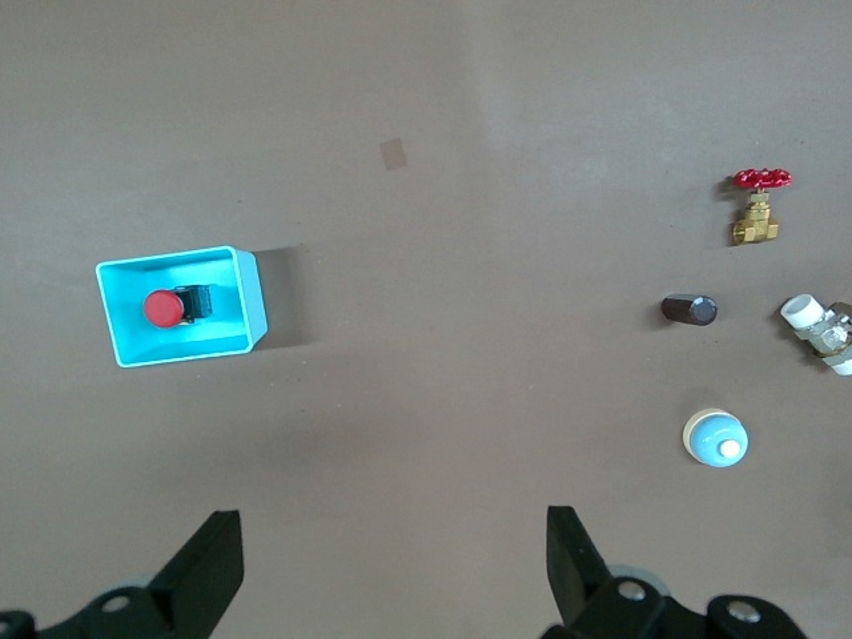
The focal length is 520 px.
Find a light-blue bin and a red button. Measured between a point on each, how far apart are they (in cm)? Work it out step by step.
Light-blue bin: at (244, 305), depth ≈ 51.9 cm
Red button: at (164, 306), depth ≈ 50.9 cm
Offset in the image plane ≈ 7.6 cm
Depth offset = 51.9 - 50.9 = 1.0 cm
Straight-line distance = sqrt(offset in the image plane^2 + depth offset^2) = sqrt(7.6^2 + 1.0^2) = 7.7 cm
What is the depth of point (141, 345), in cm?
56.0
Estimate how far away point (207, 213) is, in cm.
57.0
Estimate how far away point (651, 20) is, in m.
0.53
